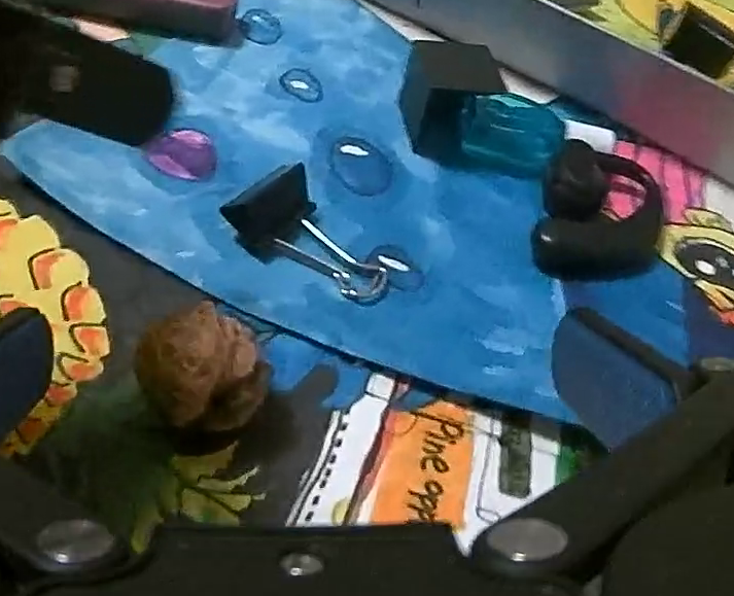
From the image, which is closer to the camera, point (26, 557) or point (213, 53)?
point (26, 557)

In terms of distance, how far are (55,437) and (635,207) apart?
0.647 ft

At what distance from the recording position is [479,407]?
196 millimetres

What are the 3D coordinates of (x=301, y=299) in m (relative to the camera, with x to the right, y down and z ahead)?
(-0.018, 0.000, 0.206)

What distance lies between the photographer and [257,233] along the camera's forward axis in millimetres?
215

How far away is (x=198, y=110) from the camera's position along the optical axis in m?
0.246

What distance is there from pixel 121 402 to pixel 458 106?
0.147 m

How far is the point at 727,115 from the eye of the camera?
0.254m

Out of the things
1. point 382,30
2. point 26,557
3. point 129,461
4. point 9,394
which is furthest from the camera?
point 382,30

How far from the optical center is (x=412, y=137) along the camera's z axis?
0.829 feet

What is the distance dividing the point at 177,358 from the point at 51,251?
63 mm

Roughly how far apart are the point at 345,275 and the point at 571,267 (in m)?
0.070

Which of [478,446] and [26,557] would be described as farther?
[478,446]

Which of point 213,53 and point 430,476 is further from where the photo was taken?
point 213,53

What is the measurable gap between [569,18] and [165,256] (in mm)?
172

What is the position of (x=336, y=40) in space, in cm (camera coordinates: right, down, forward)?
(-1.2, -9.9, 28.4)

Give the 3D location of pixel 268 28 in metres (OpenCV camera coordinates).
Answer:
(-0.038, -0.104, 0.281)

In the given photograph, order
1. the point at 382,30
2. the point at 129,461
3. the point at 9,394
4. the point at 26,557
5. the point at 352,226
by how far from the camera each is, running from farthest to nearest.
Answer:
the point at 382,30 → the point at 352,226 → the point at 129,461 → the point at 9,394 → the point at 26,557

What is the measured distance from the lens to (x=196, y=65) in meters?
0.261

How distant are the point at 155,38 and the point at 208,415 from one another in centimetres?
16.4

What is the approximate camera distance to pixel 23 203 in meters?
0.206

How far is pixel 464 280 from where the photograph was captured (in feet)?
0.727

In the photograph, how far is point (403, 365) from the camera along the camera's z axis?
20.0 centimetres
